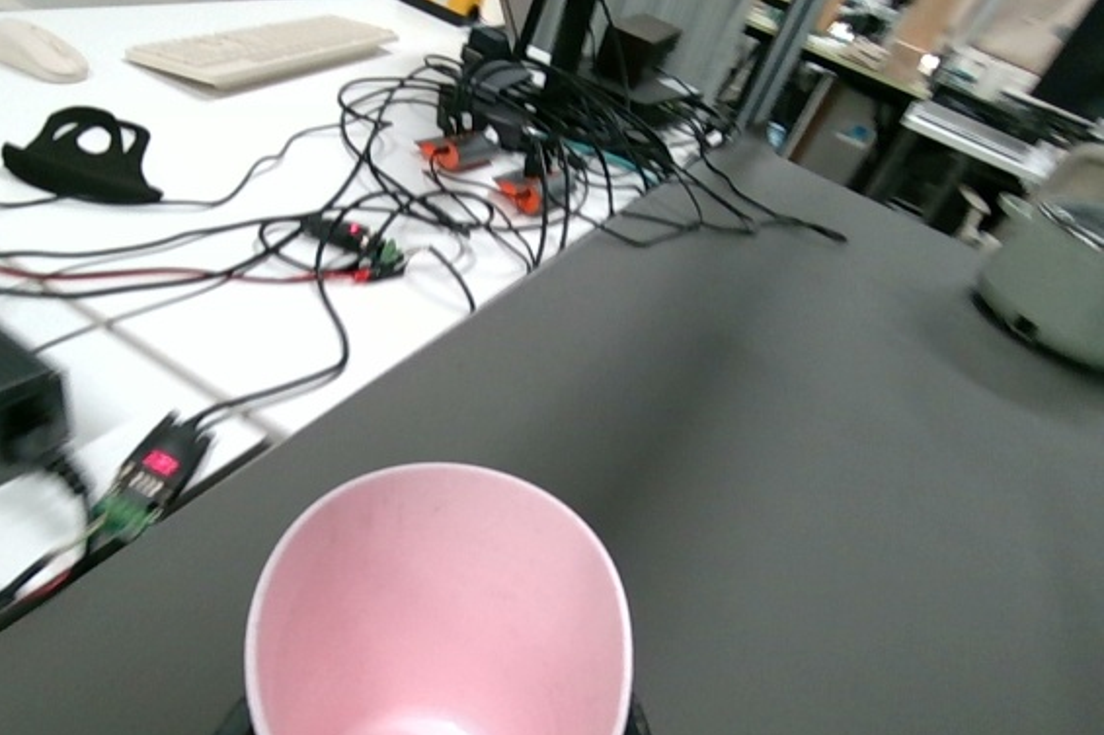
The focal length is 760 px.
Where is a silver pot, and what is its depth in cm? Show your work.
Pixel: (1040, 281)
Endpoints: (1040, 205), (1040, 344)
Size in the image = 344 − 205 = 139 px
Real size ≈ 17.8 cm
Distance from the camera = focal length × real size ÷ size in the image = 760 × 17.8 ÷ 139 = 97.3 cm
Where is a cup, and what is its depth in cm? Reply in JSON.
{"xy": [437, 632], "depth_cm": 18.2}
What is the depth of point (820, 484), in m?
0.614
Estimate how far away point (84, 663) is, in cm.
34.5
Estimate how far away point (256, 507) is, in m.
0.440
